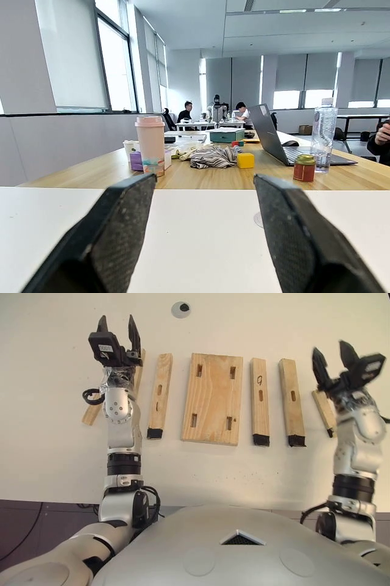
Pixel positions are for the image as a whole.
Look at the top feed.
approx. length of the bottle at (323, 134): 21.0 centimetres
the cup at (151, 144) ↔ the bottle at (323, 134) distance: 49.3 centimetres
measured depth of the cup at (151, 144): 52.4 centimetres
